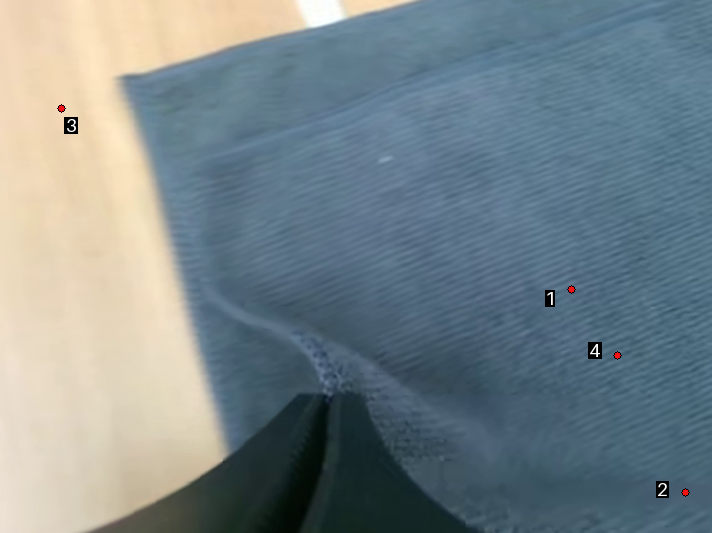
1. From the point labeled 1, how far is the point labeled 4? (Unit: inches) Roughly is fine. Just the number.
1
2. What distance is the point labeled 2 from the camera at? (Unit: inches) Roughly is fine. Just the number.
6
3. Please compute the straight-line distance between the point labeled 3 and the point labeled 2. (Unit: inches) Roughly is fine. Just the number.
9
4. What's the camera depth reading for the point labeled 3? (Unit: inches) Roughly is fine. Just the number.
7
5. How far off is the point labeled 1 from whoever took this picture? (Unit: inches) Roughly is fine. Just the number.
6
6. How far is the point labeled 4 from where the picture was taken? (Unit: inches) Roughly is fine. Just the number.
6
